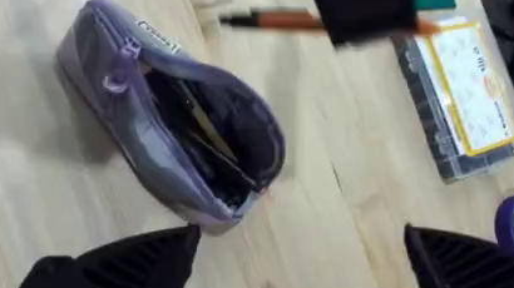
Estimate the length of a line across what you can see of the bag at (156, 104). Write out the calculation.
Physical span ≈ 21.2 cm
Edges: (67, 33), (261, 189)
Apparent span = √((261 - 67)² + (189 - 33)²) = 249 px
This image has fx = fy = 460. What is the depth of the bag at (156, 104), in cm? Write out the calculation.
Depth = focal length × physical span / apparent span = 460 × 21.2 / 249 = 39.2 cm
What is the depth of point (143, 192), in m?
0.42
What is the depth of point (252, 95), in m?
0.37
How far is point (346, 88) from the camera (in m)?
0.53
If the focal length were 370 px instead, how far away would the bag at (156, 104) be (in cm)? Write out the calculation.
Depth = focal length × physical span / apparent span = 370 × 21.2 / 249 = 31.5 cm
